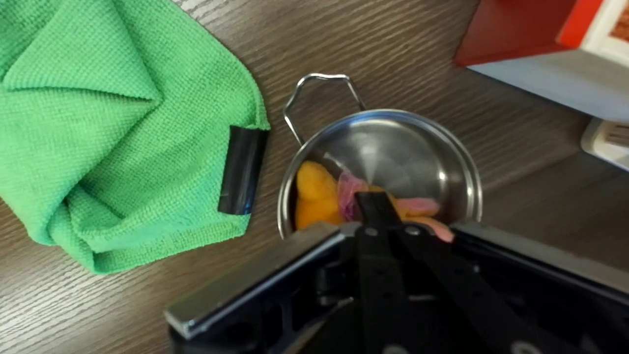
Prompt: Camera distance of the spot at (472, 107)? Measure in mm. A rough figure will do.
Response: 186

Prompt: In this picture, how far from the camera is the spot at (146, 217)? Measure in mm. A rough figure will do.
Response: 182

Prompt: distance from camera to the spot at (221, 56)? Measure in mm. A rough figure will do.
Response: 173

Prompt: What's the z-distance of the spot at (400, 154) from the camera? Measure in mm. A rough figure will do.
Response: 186

